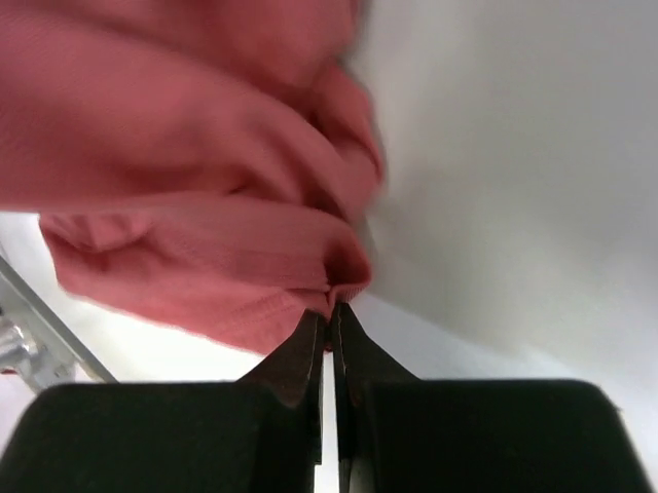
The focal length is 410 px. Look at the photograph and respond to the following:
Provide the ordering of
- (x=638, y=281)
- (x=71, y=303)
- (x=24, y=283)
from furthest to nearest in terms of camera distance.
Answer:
(x=24, y=283) > (x=71, y=303) > (x=638, y=281)

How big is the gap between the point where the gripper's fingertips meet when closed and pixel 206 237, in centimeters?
5.4

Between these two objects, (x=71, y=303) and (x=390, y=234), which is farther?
(x=71, y=303)

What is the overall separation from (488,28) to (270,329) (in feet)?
0.416

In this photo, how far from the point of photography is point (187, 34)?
13.3 cm

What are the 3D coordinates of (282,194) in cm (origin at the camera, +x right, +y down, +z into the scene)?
(-1.9, -2.0, 14.4)

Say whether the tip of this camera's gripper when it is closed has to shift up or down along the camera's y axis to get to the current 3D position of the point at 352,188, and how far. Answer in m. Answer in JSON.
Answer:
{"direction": "up", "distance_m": 0.044}

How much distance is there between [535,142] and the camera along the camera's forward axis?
0.380 ft

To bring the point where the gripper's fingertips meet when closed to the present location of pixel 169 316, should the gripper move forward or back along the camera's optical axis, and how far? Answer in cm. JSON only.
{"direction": "forward", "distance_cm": 3.1}

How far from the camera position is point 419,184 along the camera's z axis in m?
0.137

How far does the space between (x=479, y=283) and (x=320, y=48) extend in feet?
0.305

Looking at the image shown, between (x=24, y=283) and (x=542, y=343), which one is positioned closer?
(x=542, y=343)

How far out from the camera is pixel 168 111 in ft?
0.460

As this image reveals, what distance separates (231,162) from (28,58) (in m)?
0.074

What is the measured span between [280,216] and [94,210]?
74mm

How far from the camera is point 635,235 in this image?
110mm

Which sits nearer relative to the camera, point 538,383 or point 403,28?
point 538,383

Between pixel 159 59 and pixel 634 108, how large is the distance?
14.1 centimetres

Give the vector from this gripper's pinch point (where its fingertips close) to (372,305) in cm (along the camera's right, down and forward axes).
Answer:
(1.7, 0.0, 1.4)

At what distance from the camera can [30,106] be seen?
5.46 inches

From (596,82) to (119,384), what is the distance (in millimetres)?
124

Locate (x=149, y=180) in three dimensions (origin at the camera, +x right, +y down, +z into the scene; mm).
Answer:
(-71, -27, 152)

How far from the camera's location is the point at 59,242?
0.185 metres

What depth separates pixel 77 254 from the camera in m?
0.182

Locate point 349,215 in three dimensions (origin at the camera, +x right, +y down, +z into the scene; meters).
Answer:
(0.005, -0.013, 0.147)

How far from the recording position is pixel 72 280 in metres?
0.184

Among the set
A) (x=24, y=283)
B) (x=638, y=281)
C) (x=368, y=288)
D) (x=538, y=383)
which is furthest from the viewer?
(x=24, y=283)
